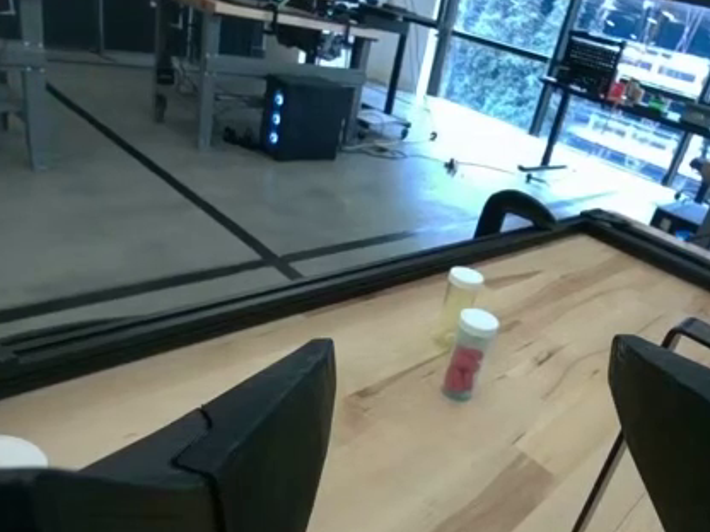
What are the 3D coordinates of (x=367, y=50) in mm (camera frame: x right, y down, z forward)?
(96, -1486, 3809)

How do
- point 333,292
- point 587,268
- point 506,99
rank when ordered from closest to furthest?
point 333,292 < point 587,268 < point 506,99

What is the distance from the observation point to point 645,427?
0.086m

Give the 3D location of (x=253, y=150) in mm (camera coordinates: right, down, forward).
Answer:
(-589, -682, 3365)

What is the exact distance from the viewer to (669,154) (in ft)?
12.341

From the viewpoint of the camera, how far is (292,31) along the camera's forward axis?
323.4 centimetres

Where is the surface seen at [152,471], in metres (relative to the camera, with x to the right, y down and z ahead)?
(-0.021, 0.022, 0.061)

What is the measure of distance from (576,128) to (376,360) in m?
4.255

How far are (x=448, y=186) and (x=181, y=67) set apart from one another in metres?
1.955

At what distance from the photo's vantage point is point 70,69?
4.078 metres

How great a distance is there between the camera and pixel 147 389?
342mm

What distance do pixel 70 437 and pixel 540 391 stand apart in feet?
0.996

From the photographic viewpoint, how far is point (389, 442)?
1.094 ft

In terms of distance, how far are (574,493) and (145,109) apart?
378.0 cm

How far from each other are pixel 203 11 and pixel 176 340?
9.433 ft

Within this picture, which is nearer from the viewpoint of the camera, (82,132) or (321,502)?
(321,502)

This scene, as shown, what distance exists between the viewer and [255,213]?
2568mm

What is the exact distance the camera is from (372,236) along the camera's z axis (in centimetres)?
257.5

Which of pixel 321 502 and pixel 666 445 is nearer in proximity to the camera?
pixel 666 445

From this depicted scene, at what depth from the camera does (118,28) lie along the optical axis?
4241 millimetres

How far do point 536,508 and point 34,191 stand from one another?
2.501 metres

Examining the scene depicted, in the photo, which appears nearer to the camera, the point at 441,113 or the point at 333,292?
the point at 333,292

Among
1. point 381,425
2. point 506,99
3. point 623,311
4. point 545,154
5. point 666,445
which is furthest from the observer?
point 506,99
